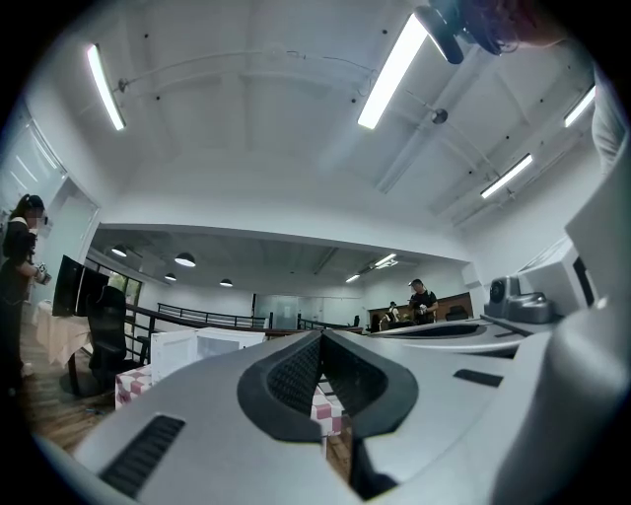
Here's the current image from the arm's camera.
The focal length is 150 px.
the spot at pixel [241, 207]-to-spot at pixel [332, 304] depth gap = 3.90 m.
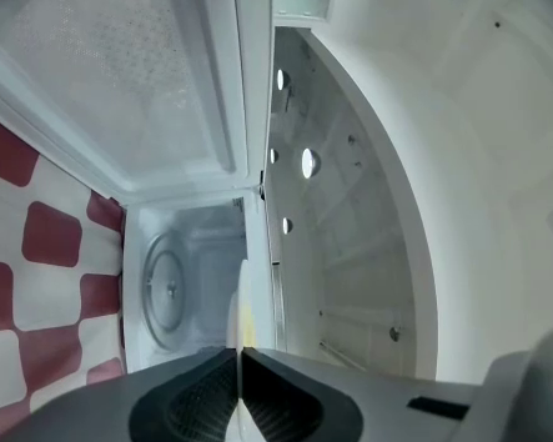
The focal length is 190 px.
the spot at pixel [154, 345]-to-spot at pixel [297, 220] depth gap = 5.87 m.
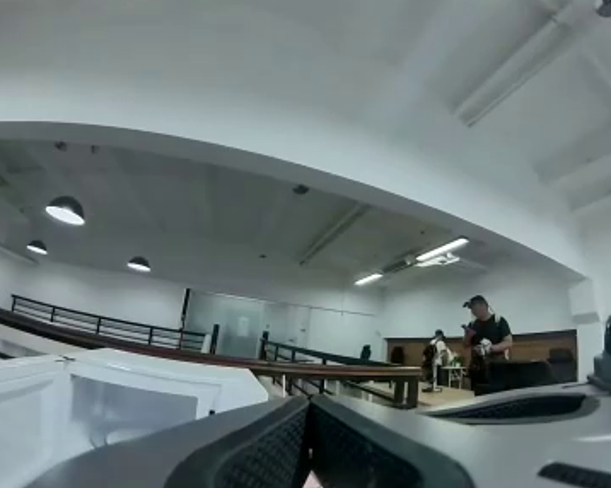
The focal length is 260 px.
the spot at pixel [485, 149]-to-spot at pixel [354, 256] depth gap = 3.22 m.
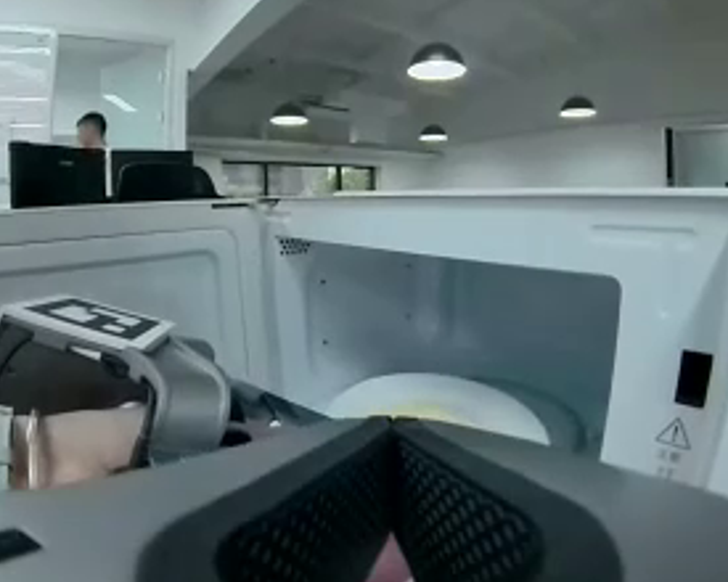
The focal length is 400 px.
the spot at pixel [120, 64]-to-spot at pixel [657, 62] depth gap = 1.24 m.
